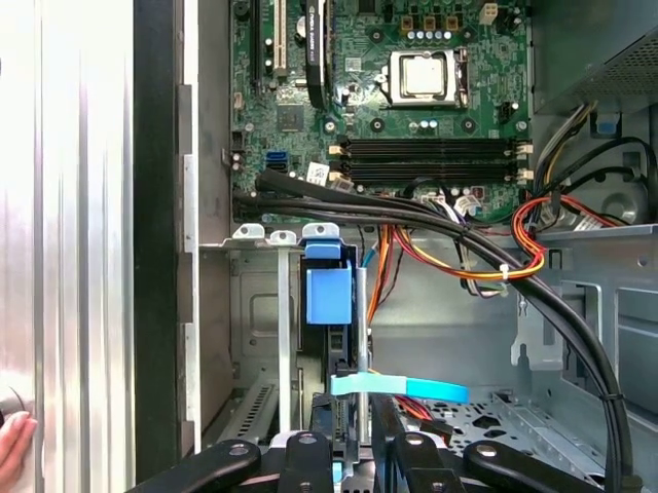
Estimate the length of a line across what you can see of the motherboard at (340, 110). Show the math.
Physical size ≈ 24.3 cm
Endpoints: (232, 110), (527, 110)
Size in pixels = 527 - 232 = 295 px
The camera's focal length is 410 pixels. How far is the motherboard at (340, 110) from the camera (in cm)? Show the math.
Depth = focal length × physical size / size in pixels = 410 × 24.3 / 295 = 33.8 cm
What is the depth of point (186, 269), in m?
0.182
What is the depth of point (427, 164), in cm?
32.7
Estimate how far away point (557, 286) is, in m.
0.292
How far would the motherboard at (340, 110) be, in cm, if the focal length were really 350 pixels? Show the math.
Depth = focal length × physical size / size in pixels = 350 × 24.3 / 295 = 28.8 cm
